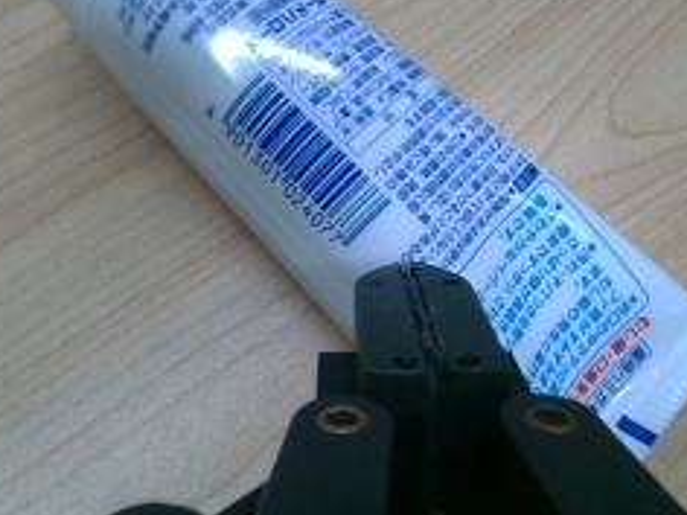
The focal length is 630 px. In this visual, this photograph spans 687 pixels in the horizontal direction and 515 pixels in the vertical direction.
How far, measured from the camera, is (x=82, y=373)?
11.9cm

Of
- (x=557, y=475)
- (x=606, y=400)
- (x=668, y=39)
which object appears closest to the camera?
(x=557, y=475)

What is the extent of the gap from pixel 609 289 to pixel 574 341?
1.1 centimetres

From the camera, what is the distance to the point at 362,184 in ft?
0.36

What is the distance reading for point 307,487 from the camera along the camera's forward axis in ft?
0.20

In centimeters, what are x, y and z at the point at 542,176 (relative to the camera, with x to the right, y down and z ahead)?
(3.6, -1.5, 11.4)

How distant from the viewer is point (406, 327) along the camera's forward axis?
0.08 meters

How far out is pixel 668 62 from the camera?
156 millimetres

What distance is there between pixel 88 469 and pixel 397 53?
9.5 centimetres

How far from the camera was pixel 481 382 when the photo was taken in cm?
7.5

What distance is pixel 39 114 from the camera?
139 millimetres

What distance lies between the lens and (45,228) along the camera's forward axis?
129mm

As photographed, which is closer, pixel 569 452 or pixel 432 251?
pixel 569 452

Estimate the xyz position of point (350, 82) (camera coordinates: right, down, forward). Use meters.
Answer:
(0.001, -0.031, 0.112)

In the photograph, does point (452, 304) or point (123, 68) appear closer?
point (452, 304)

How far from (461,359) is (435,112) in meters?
0.05

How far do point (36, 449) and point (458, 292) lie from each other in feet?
0.27

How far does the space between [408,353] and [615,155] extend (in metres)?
0.09

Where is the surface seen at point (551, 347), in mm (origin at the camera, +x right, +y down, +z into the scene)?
(36, 16, 109)

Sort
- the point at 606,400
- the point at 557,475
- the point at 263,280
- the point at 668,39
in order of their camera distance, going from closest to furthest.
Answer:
1. the point at 557,475
2. the point at 606,400
3. the point at 263,280
4. the point at 668,39

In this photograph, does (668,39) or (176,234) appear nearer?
(176,234)

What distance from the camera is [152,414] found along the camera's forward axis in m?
0.12

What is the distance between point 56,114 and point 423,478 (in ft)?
0.37
